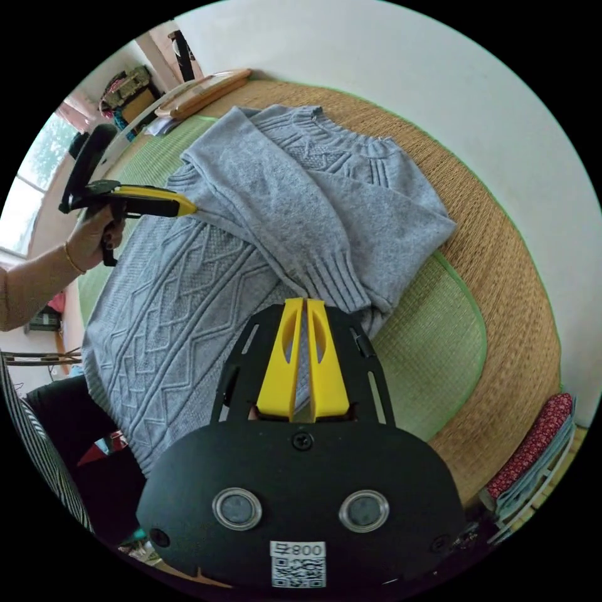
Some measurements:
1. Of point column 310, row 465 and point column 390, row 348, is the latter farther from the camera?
Yes
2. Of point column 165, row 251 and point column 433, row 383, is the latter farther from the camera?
No
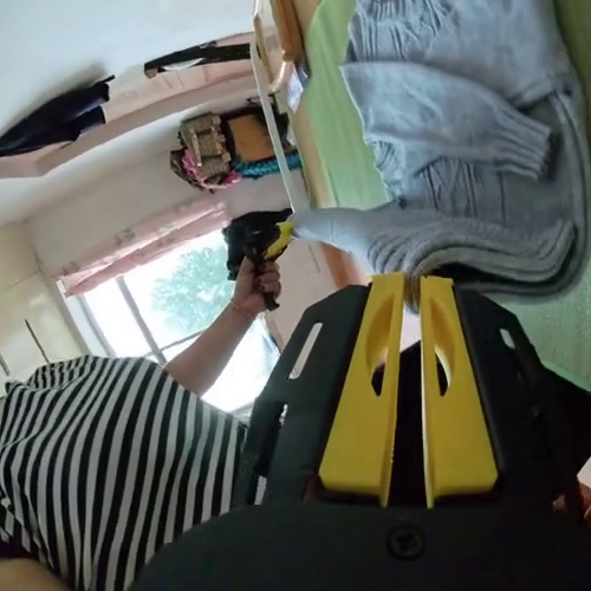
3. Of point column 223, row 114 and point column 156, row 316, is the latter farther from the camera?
Yes
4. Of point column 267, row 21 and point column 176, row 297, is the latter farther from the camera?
Yes
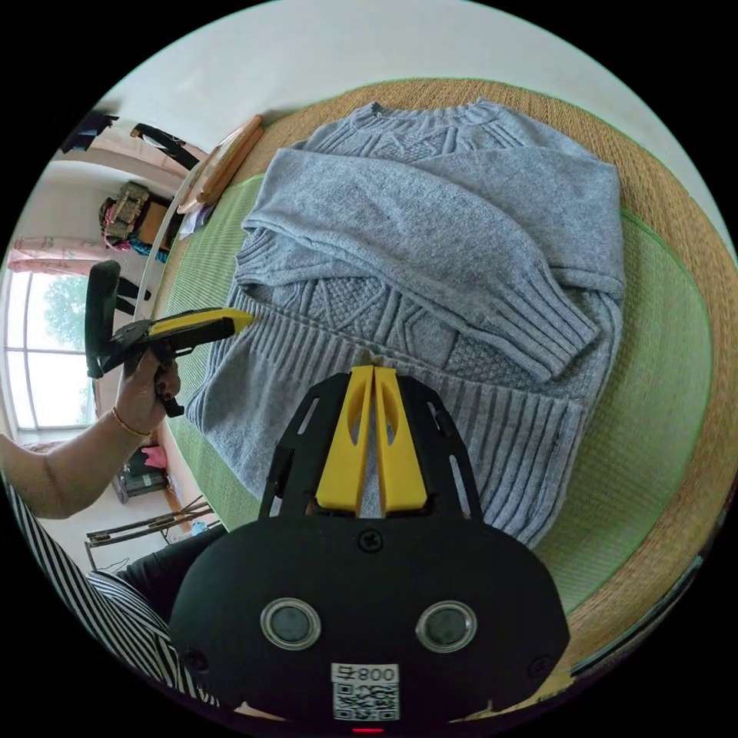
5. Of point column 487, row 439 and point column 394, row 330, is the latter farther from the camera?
Yes
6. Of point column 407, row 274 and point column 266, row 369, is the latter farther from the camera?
Yes
